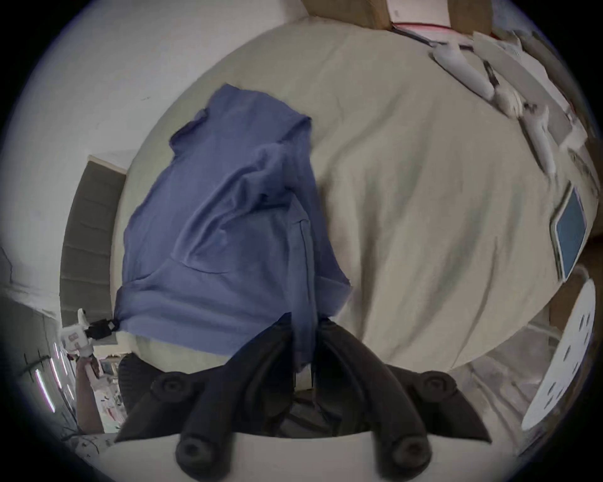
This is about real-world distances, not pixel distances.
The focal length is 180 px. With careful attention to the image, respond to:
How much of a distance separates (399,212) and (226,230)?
0.192m

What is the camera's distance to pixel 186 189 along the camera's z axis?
24.0 centimetres

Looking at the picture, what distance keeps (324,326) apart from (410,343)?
103 mm

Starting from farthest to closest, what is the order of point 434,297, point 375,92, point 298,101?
point 298,101 > point 375,92 > point 434,297

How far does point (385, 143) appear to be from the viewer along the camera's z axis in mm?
153

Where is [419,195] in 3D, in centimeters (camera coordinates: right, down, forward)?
(10.7, -4.2, 13.6)

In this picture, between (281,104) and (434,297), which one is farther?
(281,104)

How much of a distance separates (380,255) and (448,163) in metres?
0.120

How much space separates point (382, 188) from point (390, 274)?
0.077 metres

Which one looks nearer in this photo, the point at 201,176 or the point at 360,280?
the point at 360,280

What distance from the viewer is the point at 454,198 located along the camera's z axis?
0.399ft

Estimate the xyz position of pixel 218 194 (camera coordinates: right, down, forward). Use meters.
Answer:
(-0.110, -0.063, 0.215)

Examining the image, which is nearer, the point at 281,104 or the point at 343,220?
the point at 343,220

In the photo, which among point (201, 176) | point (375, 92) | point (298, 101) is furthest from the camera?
point (201, 176)

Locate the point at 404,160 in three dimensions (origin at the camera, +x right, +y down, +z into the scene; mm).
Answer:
(101, -78, 144)

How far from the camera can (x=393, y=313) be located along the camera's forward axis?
0.436 ft

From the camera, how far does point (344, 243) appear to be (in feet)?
0.517

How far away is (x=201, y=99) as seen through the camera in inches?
14.41

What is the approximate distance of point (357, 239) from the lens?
153 millimetres

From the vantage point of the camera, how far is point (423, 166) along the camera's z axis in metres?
0.137

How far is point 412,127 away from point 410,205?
9.5 cm

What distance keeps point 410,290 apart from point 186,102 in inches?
32.70

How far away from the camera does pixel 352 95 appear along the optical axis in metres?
0.177
